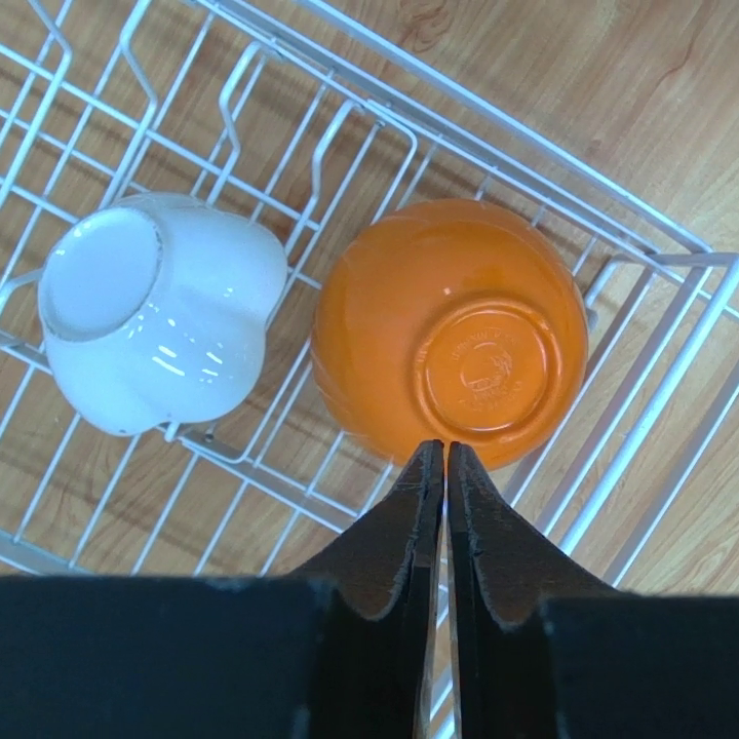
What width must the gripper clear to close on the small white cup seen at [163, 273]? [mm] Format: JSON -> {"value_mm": 80}
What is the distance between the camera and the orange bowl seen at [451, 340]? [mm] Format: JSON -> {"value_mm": 234}
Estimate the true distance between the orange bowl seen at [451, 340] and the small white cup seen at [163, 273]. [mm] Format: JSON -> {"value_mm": 99}
